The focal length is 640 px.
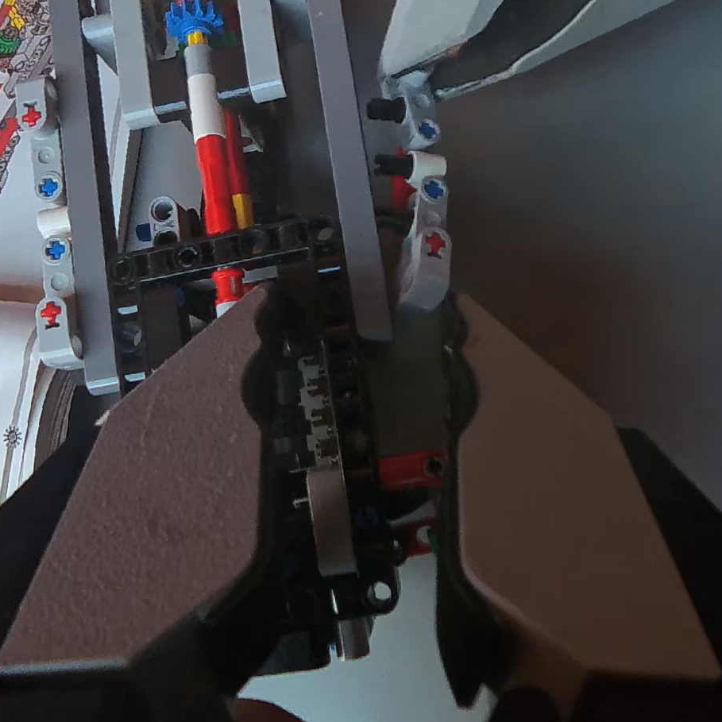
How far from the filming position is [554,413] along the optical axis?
96 mm

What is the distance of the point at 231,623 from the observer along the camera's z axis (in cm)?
7.0

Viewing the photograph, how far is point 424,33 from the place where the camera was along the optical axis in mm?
139

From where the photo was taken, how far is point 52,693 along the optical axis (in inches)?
2.43

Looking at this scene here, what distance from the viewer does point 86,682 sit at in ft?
0.205

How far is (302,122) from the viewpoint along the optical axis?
0.198m

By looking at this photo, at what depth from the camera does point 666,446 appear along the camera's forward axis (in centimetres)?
16.3

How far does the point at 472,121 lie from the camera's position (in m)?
0.190

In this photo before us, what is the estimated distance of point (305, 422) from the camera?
143mm

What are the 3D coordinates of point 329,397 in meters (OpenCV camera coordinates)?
(-0.007, 0.008, 0.140)
